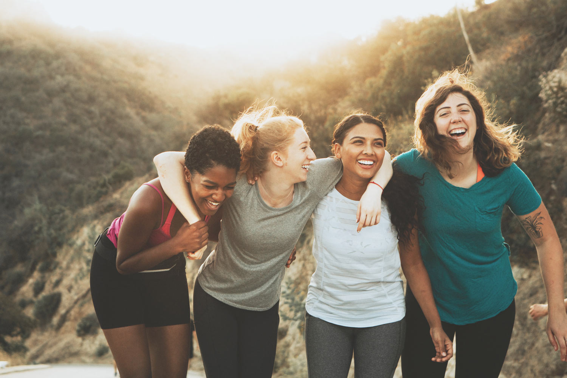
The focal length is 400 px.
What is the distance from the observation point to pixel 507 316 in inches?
96.6

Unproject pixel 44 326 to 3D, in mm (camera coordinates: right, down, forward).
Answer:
(-8805, 5060, 14734)

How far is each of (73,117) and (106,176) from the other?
7.45m

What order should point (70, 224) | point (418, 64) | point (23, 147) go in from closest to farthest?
point (418, 64) < point (70, 224) < point (23, 147)

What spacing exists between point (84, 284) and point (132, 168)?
22.8 ft

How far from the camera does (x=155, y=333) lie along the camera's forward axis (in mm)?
2641

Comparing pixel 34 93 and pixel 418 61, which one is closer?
pixel 418 61

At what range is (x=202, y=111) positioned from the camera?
19.3 metres

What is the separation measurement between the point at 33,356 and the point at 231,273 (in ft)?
46.8

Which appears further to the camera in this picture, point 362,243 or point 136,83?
point 136,83

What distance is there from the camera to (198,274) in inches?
106

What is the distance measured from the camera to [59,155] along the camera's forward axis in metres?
22.4

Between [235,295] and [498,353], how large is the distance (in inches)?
64.7

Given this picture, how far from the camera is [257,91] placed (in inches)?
721

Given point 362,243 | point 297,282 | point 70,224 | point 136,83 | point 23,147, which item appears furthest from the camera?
point 136,83

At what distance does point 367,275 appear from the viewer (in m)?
2.32

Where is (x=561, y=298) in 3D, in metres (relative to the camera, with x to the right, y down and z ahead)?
(1.69, 0.66, 2.43)

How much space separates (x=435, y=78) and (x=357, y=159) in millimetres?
9576

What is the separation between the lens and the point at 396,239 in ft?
7.89

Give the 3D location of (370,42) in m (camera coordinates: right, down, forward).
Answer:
(3.35, -5.68, 15.47)

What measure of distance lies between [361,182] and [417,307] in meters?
0.86

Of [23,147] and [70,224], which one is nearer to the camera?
[70,224]

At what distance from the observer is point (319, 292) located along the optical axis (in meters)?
2.44
